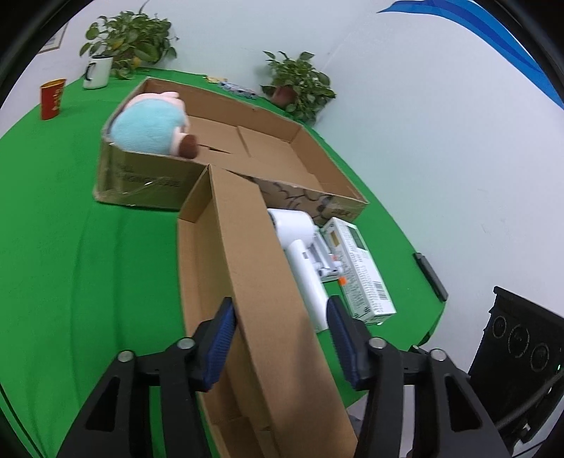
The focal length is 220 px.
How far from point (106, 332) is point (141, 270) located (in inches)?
2.86

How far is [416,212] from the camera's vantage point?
0.667 meters

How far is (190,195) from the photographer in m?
0.211

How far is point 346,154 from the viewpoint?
93.1cm

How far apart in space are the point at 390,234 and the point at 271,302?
0.582 metres

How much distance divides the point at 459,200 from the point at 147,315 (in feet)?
2.714

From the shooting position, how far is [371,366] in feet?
0.214

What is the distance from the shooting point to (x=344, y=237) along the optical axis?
1.110 ft

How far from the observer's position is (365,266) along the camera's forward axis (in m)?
0.318

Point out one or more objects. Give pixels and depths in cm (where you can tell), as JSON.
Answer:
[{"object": "red cup", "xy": [52, 99]}, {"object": "blue-pink plush toy", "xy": [152, 123], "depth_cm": 17.4}, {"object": "long narrow cardboard box", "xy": [243, 282], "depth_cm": 12.7}, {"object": "white mug", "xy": [98, 72]}, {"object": "large open cardboard box", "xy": [282, 148], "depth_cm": 55.4}]

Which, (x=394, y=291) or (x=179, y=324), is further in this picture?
(x=394, y=291)

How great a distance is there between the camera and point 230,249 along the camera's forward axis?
0.455ft

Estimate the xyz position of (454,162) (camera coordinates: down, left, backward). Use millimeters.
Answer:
(-282, -597, -528)

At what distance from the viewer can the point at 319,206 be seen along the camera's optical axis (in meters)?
0.349

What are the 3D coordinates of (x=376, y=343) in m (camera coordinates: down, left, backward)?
(0.039, -0.037, -0.072)

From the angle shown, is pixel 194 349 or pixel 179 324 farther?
pixel 179 324

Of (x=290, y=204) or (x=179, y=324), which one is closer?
(x=179, y=324)

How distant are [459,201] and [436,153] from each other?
0.642 feet
